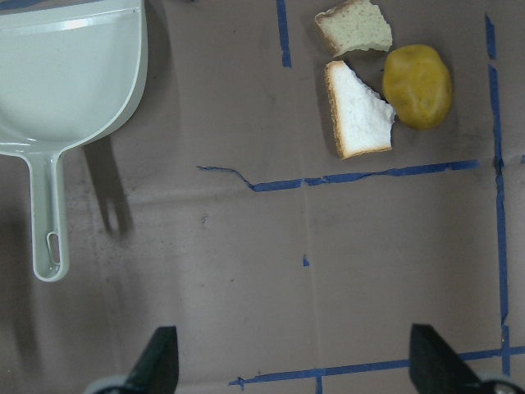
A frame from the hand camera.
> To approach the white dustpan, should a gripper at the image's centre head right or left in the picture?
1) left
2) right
1
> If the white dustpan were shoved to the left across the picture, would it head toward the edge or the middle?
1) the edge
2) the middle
1
